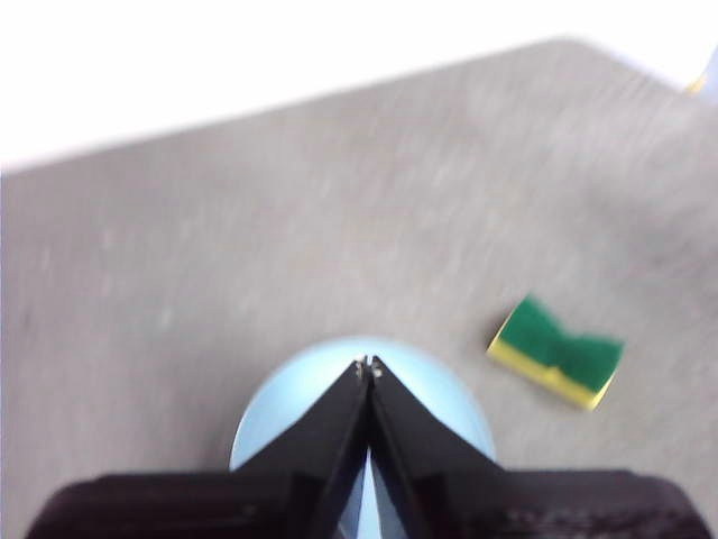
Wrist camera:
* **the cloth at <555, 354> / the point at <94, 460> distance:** 394 mm.
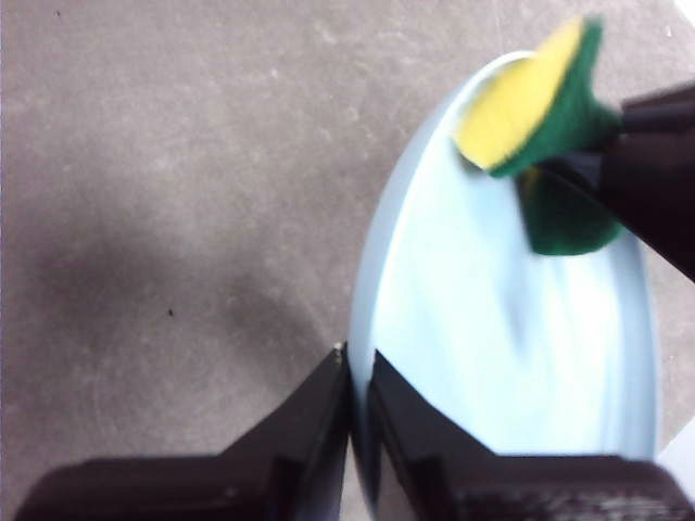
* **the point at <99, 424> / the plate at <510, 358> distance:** 212 mm.
